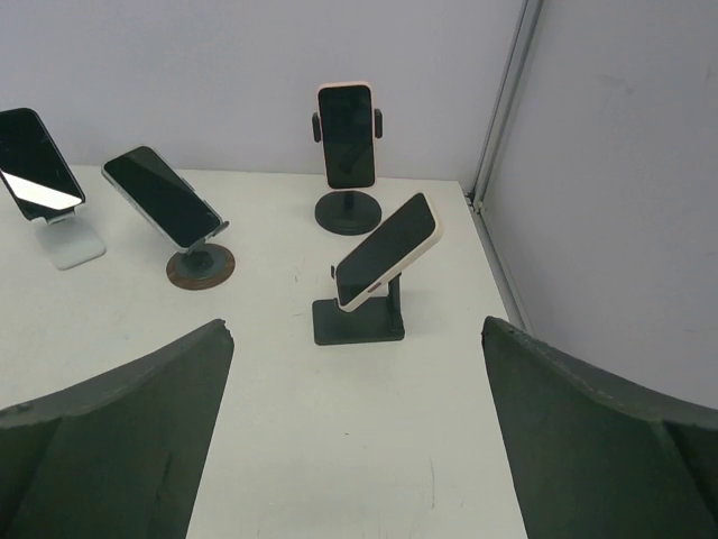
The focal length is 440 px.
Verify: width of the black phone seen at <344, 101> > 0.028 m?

yes

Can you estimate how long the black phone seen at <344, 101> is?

~0.145 m

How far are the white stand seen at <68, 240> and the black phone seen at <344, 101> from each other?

~0.455 m

